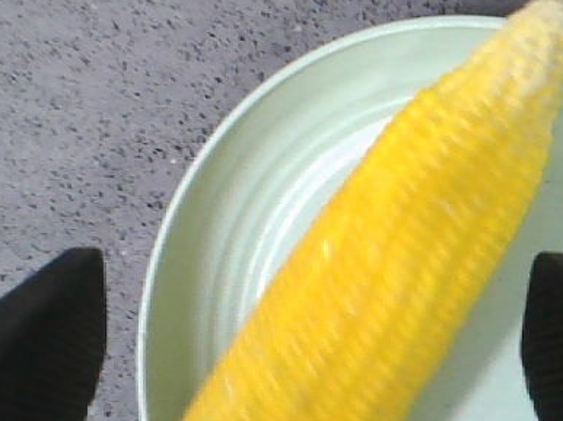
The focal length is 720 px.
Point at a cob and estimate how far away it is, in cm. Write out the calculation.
Location: (355, 324)
Edge pixels: (320, 215), (467, 312)
Apparent size = √((467 − 320)² + (312 − 215)²) = 176 px
Real size ≈ 4.2 cm
Distance from the camera = focal length × real size / apparent size = 720 × 4.2 / 176 = 17.2 cm
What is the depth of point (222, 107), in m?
0.255
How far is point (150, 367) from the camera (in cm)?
22.8
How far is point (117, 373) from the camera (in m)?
0.260
